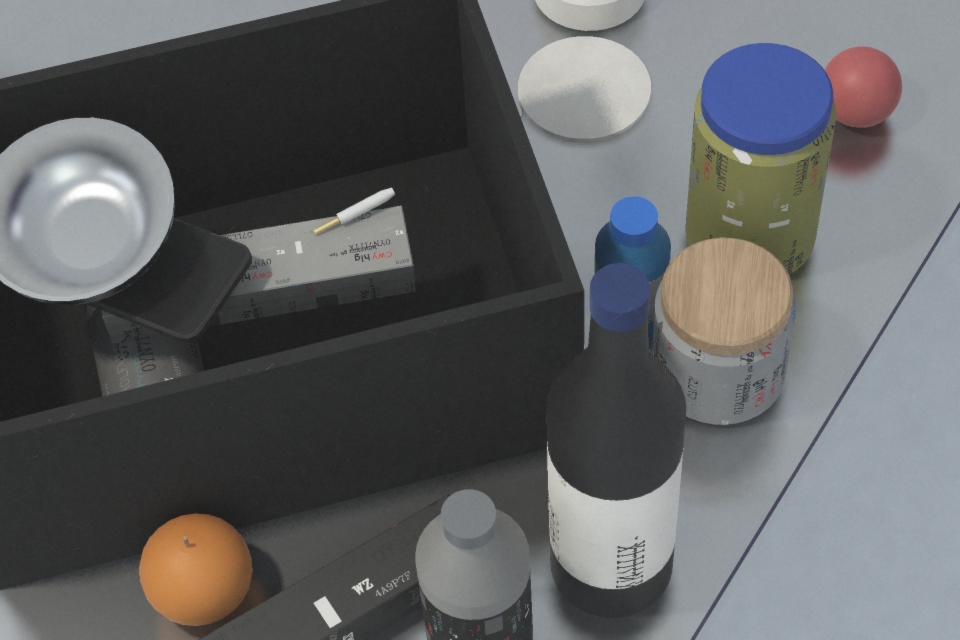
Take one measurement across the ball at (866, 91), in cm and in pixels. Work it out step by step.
True size: about 5.5 cm
Opposite edges: (857, 47), (874, 124)
Apparent size = sqrt((874 - 857)^2 + (124 - 47)^2) = 79 px
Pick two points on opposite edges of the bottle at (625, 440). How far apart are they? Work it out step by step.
True size: about 7.4 cm
Opposite edges: (547, 434), (683, 445)
Apparent size = sqrt((683 - 547)^2 + (445 - 434)^2) = 136 px
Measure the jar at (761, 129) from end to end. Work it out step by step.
True size: about 12.8 cm
Opposite edges: (743, 239), (776, 44)
Apparent size = sqrt((776 - 743)^2 + (239 - 44)^2) = 198 px
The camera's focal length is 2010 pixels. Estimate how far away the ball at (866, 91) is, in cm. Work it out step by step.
Distance from the camera = focal length * true size / apparent size = 2010 * 5.5 / 79 = 139.9 cm
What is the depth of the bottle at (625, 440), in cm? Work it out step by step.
Distance from the camera = focal length * true size / apparent size = 2010 * 7.4 / 136 = 109.4 cm
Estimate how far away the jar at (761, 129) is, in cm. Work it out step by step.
Distance from the camera = focal length * true size / apparent size = 2010 * 12.8 / 198 = 129.9 cm
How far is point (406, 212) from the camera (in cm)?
139.8
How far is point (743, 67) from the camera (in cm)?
126.2
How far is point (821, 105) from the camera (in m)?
1.243
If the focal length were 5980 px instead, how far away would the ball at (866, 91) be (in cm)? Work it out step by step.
Distance from the camera = focal length * true size / apparent size = 5980 * 5.5 / 79 = 416.3 cm
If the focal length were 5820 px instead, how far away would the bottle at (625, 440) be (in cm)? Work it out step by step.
Distance from the camera = focal length * true size / apparent size = 5820 * 7.4 / 136 = 316.7 cm
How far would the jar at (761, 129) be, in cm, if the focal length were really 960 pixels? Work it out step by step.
Distance from the camera = focal length * true size / apparent size = 960 * 12.8 / 198 = 62.1 cm
